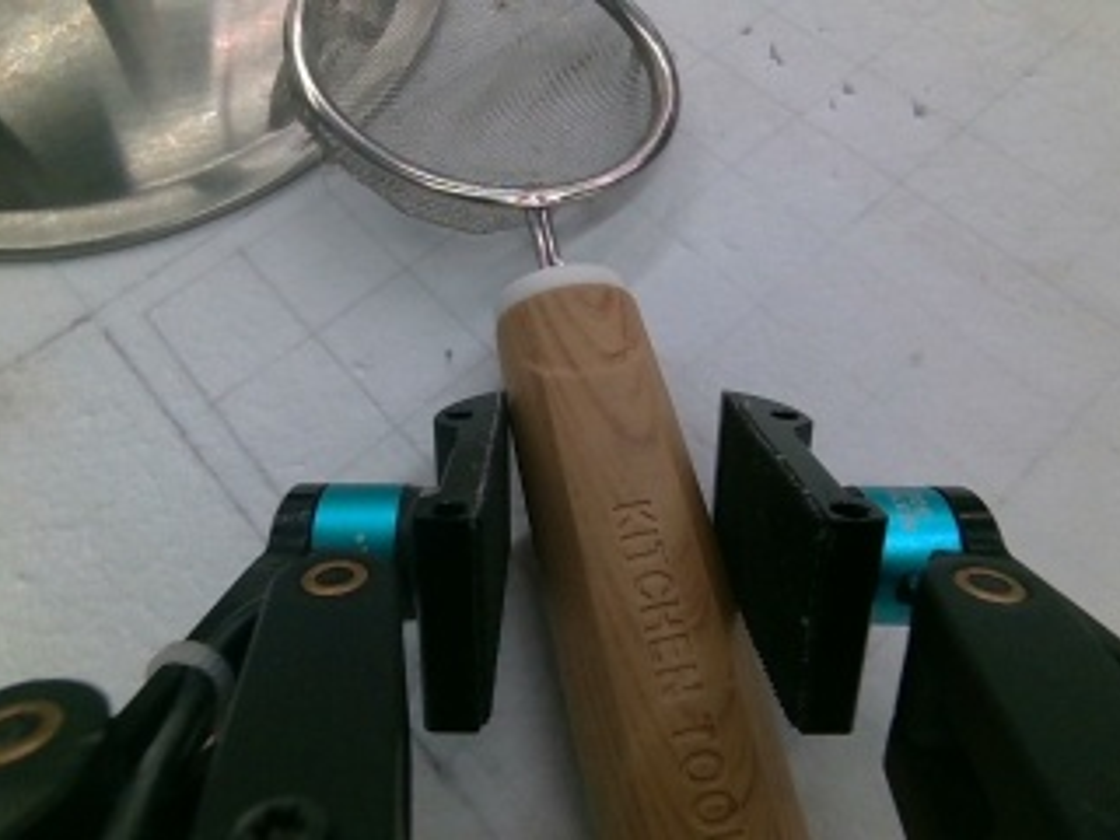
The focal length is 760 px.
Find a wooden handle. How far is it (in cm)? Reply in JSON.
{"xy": [684, 764], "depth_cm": 7.5}
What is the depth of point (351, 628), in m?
0.061
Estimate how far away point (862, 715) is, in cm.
10.1
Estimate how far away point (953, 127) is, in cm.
14.8
